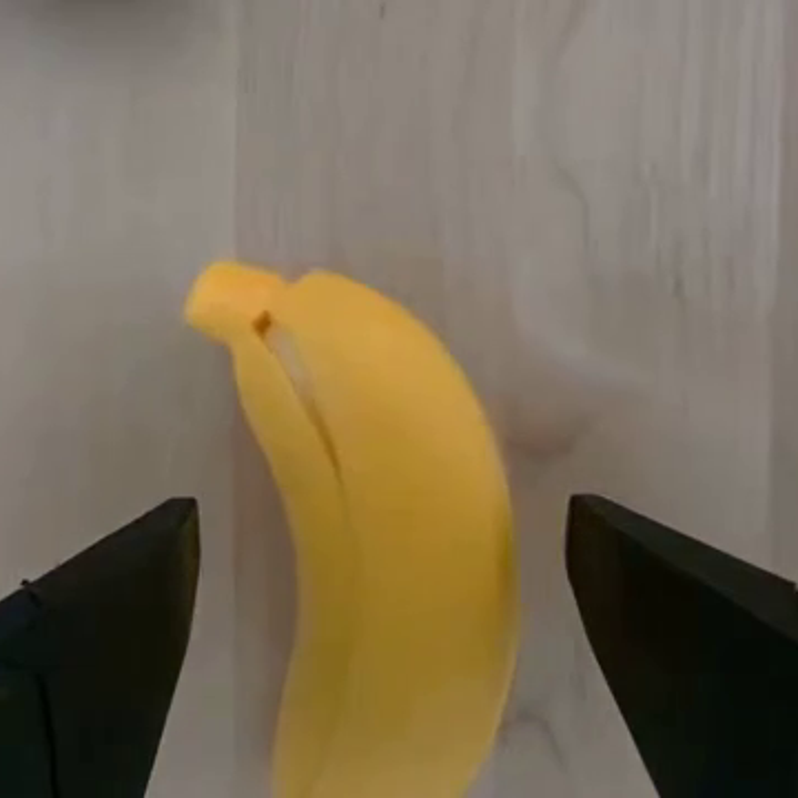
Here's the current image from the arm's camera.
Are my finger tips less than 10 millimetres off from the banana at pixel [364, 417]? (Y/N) N
